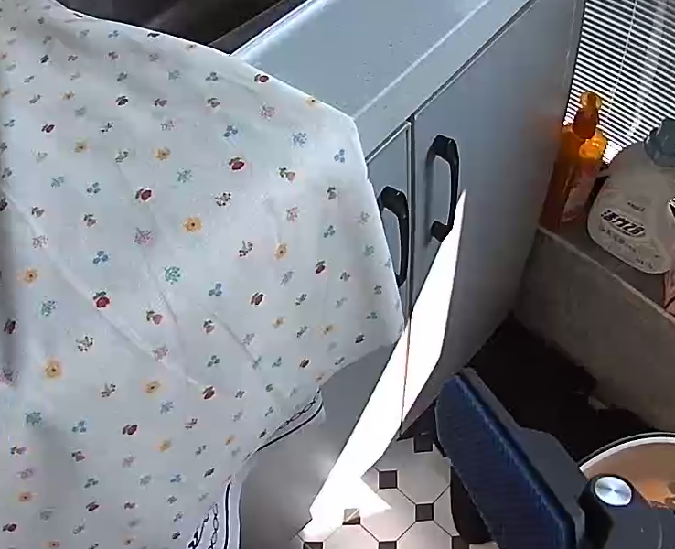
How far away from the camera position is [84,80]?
11.80 inches

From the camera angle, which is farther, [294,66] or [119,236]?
[294,66]

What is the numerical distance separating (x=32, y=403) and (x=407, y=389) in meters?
0.644

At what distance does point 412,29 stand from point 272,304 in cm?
17.9

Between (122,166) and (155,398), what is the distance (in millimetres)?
117

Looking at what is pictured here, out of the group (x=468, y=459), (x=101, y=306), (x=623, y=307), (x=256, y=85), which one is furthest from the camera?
(x=623, y=307)

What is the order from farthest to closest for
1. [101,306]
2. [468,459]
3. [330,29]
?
[330,29], [101,306], [468,459]

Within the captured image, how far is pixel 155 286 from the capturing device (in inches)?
9.21

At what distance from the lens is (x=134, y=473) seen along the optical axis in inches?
10.64

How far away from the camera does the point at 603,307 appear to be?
890mm

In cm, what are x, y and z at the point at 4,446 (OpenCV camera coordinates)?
(-14.1, 8.0, 20.7)

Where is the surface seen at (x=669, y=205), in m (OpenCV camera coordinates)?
(0.487, -0.082, 0.706)

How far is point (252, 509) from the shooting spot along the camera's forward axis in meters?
0.614

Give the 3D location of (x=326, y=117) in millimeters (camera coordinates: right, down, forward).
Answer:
(-4, -77, 271)

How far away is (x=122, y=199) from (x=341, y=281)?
5.28 inches

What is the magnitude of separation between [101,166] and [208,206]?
0.218ft

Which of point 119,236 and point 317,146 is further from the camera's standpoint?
point 317,146

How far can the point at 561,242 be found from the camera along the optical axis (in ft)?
2.831

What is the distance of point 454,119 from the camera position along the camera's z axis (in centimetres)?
40.0

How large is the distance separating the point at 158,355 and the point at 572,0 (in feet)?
1.631

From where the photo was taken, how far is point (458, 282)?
66.2 cm

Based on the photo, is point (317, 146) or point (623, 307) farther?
point (623, 307)

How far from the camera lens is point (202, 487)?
32.6 cm
